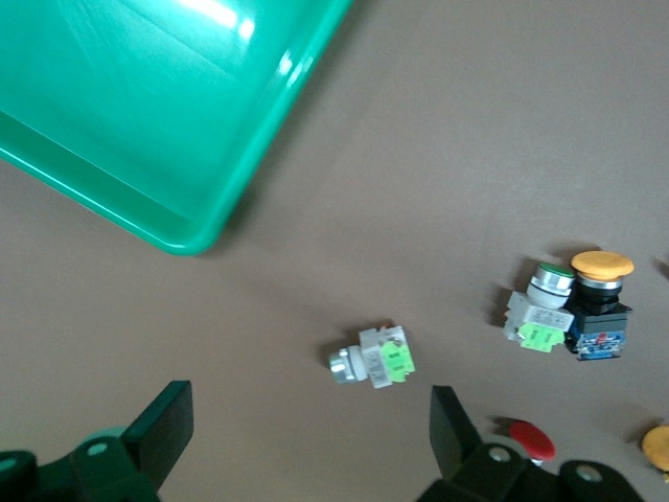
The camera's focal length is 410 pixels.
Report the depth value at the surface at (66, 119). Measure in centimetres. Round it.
28 cm
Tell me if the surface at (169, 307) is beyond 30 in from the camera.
No
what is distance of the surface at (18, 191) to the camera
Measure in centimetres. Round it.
30 cm
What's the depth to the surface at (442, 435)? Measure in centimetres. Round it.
13 cm
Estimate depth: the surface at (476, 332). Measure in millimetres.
334 mm
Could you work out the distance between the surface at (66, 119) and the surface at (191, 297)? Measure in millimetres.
153 mm
